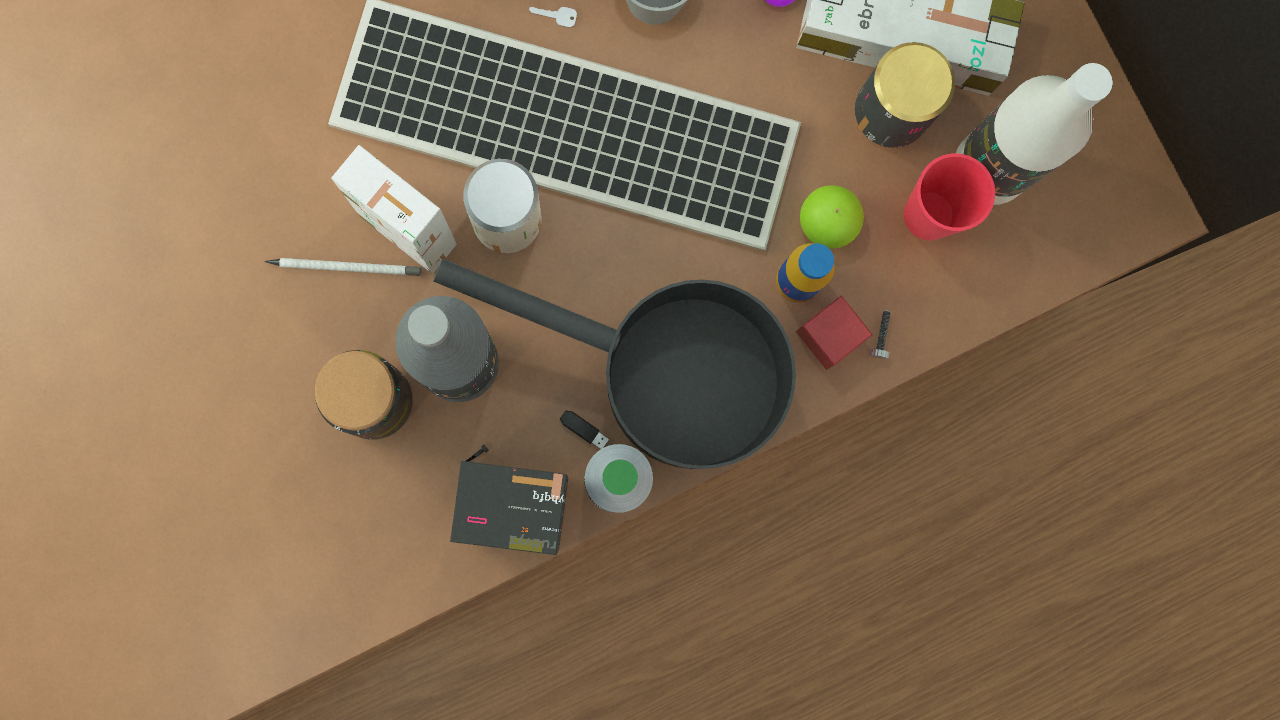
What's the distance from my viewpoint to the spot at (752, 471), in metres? 2.1
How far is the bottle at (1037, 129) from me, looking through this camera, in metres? 1.3
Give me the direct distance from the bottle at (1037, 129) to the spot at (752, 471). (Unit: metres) 0.9
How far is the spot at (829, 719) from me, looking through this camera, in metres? 2.1
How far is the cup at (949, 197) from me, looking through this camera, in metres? 1.5
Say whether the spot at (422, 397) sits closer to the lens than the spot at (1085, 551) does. Yes.
